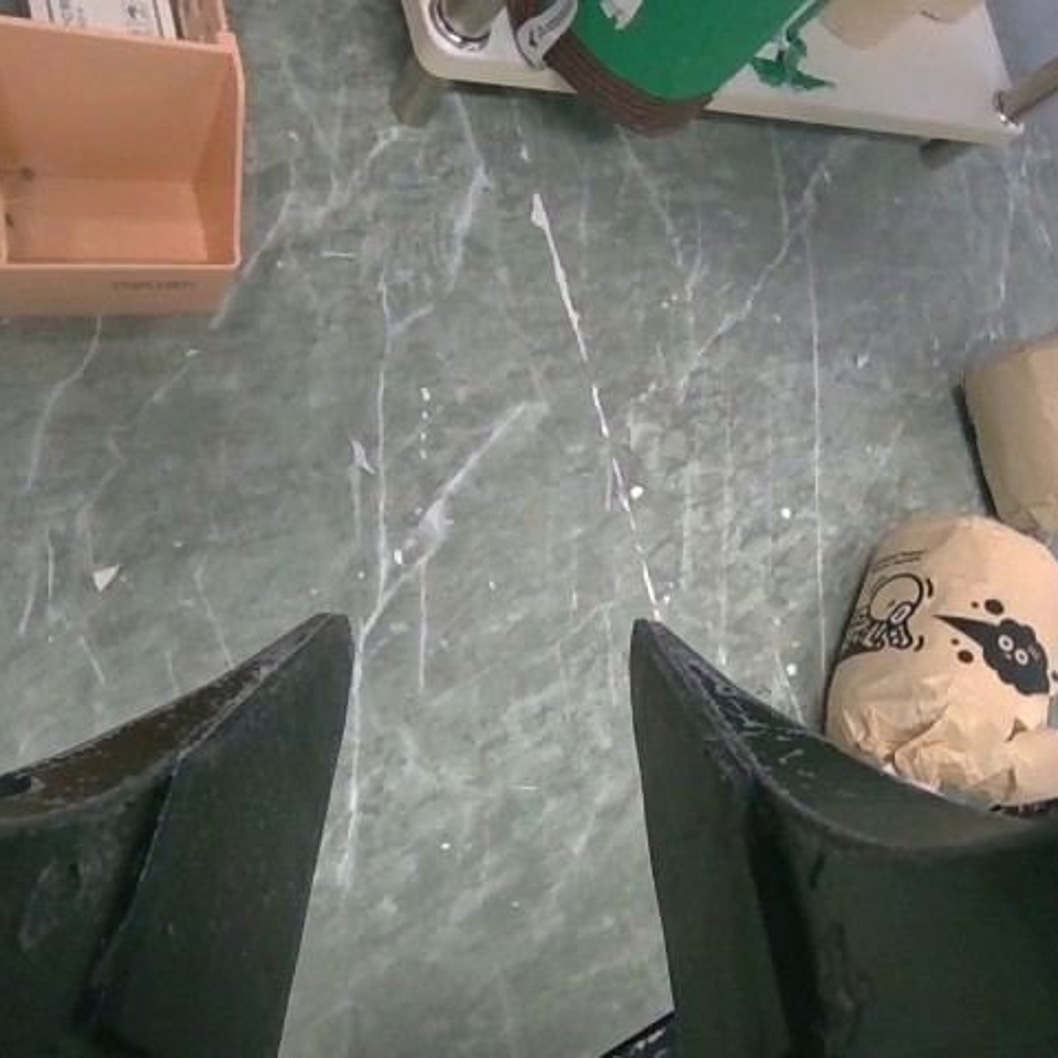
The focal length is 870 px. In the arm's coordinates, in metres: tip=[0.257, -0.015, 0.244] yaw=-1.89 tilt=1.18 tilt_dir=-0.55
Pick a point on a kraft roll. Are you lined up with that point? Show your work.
Kraft roll: at (948, 677)
Where the gripper would land, going straight down: (251, 707)
Error right in the picture ≈ 0.322 m
Error up in the picture ≈ 0.020 m
Picture right, in the arm's axes = (cos(yaw), sin(yaw)) = (cos(-1.89), sin(-1.89)) = (-0.314, -0.949)
Picture up, in the arm's axes = (-sin(yaw), cos(yaw)) = (0.949, -0.314)
Move = error right × picture right + error up × picture up = 0.322 × (-0.314, -0.949) + 0.020 × (0.949, -0.314) = (-0.082, -0.312) m
Target = tip + move = (0.257, -0.015) + (-0.082, -0.312) = (0.175, -0.327) m
Distance to move = √((-0.082)² + (-0.312)²) = 0.323 m
Lined up (within 0.02 m)? 0.323 ≥ 0.02, so no
